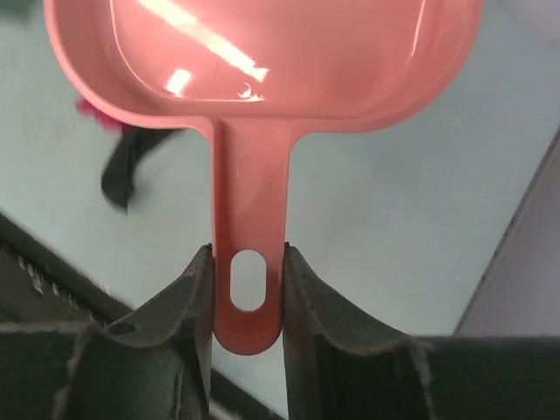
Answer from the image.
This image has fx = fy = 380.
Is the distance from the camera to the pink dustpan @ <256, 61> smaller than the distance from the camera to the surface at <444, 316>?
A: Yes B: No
A
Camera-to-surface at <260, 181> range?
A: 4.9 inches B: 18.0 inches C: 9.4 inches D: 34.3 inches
A
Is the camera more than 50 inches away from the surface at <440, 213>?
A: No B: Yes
A
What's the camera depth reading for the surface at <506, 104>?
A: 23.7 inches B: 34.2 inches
A
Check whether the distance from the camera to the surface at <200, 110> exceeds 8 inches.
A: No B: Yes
A
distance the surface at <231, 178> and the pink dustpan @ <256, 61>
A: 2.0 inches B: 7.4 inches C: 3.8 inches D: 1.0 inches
A
